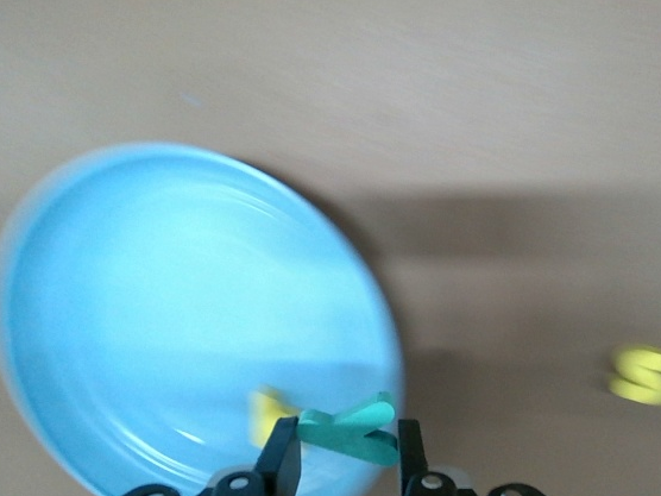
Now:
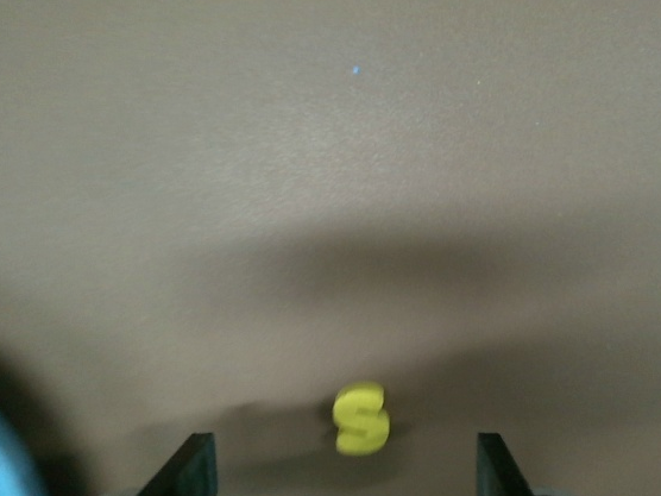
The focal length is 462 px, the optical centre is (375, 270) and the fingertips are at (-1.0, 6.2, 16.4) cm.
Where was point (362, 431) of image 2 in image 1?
[651, 386]
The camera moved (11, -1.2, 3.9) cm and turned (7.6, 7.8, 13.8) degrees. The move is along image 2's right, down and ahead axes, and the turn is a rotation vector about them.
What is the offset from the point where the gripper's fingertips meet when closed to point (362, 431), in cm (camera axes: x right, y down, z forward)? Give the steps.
In image 1: (651, 386)
Lens distortion: small
Corrected for the turn = (651, 386) rotated by (-7.6, -7.8, -13.8) degrees = (605, 382)
Shift in x = 605 - 362 = 243 px
Pixels from centre = 605 - 375 = 230 px
Depth = (focal length · move right - pixels from centre · move ahead) / shift = (462 · 11 - 230 · 3.9) / 243 = (5082 - 897) / 243 = 4185 / 243 = 17.2 cm
Right of the camera = (x - centre x) · depth / focal length = (362 - 375) · 17.2 / 462 = -0.5 cm
Down from the camera = (y - centre y) · depth / focal length = (431 - 270) · 17.2 / 462 = 6.0 cm
From the fingertips = (right, down, depth) - fingertips = (-0.5, 6.0, 17.2) - (-1.0, 6.2, 16.4) = (0.5, -0.2, 0.8) cm
Would the fingertips close on that exact spot? maybe
